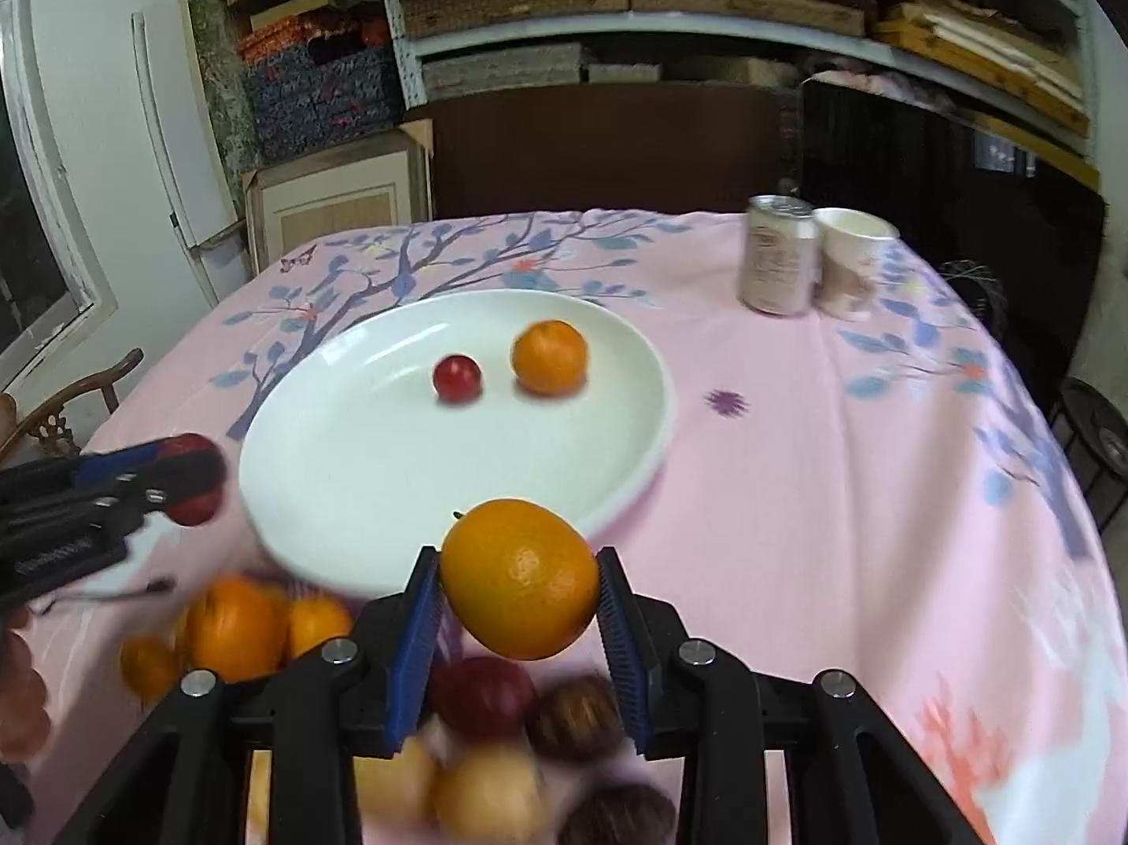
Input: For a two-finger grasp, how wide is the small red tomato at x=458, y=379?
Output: 3.0 cm.
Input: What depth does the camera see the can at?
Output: 31.4 cm.
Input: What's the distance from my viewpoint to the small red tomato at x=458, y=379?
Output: 29.7 cm.
